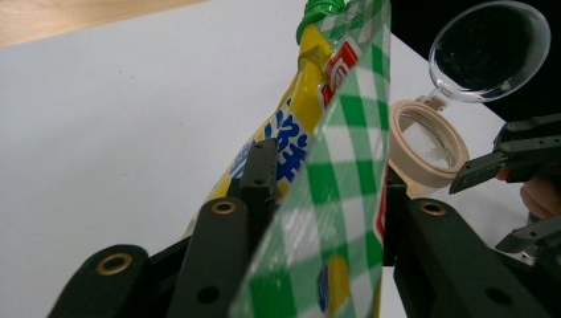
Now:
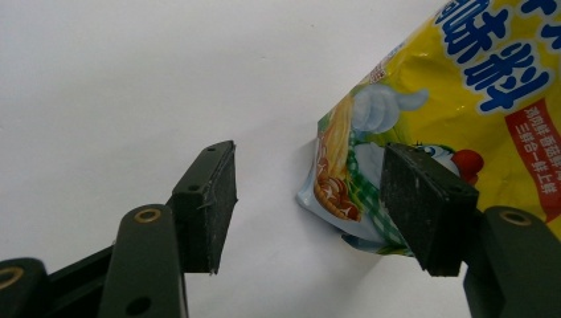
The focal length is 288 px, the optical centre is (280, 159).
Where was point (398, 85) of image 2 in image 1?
hidden
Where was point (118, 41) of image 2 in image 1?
out of view
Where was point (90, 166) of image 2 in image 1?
out of view
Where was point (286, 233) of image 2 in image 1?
out of view
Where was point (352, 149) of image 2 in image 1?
hidden
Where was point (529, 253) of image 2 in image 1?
on the gripper
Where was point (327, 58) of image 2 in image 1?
[198, 156]
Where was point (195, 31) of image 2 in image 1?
[41, 165]
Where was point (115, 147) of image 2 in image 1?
out of view
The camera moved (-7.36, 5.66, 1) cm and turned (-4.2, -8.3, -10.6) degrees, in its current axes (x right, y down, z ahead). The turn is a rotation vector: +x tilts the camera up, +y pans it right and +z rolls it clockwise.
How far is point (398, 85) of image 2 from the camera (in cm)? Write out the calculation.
In image 1: hidden, so can't triangulate
Depth ≈ 13.1 cm
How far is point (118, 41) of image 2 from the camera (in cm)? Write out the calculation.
In image 1: out of view, so can't triangulate
Depth ≈ 19.4 cm
